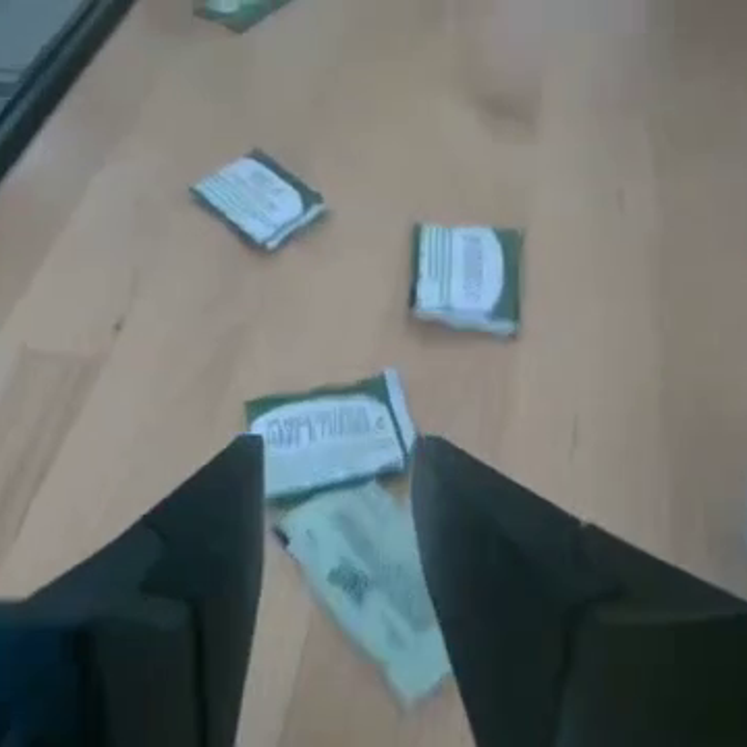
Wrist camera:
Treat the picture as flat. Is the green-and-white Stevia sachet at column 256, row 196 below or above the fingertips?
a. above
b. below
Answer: a.
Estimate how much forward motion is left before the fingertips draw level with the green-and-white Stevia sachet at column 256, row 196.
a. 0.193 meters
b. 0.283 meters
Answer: a.
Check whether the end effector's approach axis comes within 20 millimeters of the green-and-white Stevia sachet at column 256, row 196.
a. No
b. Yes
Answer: a.
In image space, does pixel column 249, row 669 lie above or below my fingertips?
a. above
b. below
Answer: b.
